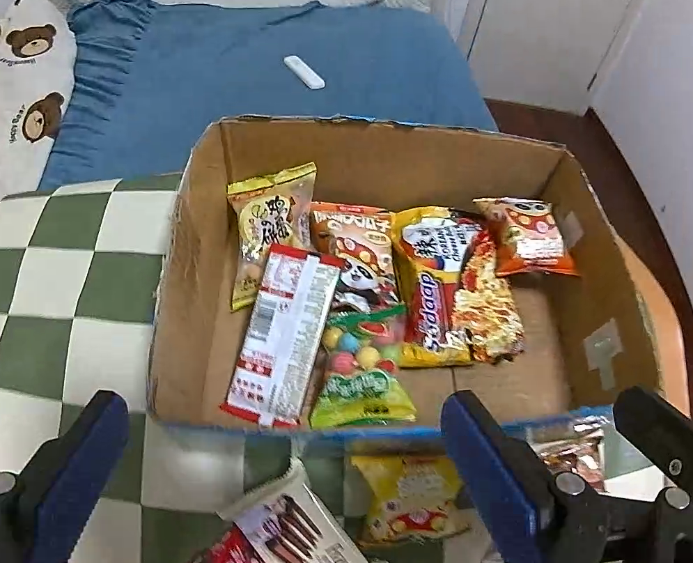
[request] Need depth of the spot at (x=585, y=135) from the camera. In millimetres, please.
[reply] Its depth is about 1888 mm.
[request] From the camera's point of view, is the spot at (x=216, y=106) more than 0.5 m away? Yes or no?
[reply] yes
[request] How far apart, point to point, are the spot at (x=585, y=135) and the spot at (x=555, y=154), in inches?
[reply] Estimated: 76.8 in.
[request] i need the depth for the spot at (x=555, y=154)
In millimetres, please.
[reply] The depth is 364 mm.
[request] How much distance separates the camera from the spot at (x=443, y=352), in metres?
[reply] It's about 0.335 m away.
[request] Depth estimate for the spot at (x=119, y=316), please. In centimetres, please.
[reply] About 31.7 cm from the camera.
